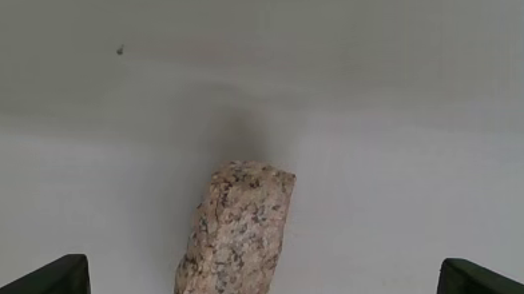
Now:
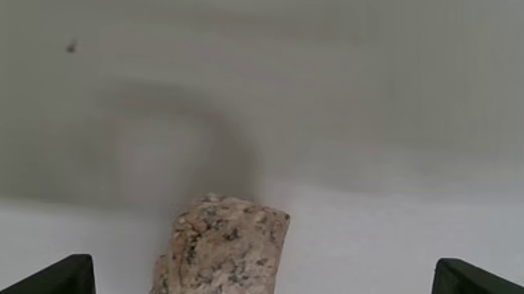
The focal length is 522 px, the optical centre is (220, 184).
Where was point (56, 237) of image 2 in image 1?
[106, 202]
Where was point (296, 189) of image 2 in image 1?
[297, 162]
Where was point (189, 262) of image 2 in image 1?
[223, 204]
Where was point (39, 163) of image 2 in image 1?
[93, 142]
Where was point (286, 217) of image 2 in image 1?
[293, 175]
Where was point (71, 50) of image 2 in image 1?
[120, 52]
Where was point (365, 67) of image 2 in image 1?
[350, 66]
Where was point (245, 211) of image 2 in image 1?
[263, 169]
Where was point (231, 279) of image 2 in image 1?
[254, 219]
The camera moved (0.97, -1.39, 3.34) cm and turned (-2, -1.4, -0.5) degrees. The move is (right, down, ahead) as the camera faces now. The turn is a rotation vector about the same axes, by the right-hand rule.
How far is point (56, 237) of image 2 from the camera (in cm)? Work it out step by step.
Match in image 1: (106, 202)
Lens distortion: small
With the camera's turn undone = (106, 202) rotated by (2, 1.4, 0.5) degrees = (119, 183)
Parallax in x = 119 - 56 = 63 px
Pixels from centre = 119 - 220 = -101 px
Depth = (focal length * move right - pixels from centre * move ahead) / parallax = (522 * 0.97 - (-101) * 3.34) / 63 = (506.34 - (-337.34)) / 63 = 843.68 / 63 = 13.4 cm
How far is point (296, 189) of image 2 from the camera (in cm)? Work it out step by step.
Match in image 1: (297, 162)
Lens distortion: small
With the camera's turn undone = (297, 162) rotated by (2, 1.4, 0.5) degrees = (311, 144)
Parallax in y = 144 - 189 = -45 px
Pixels from centre = 144 - 184 = -40 px
Depth = (focal length * move down - pixels from centre * move ahead) / parallax = (522 * (-1.39) - (-40) * 3.34) / (-45) = (-725.58 - (-133.6)) / (-45) = -591.98 / (-45) = 13.2 cm
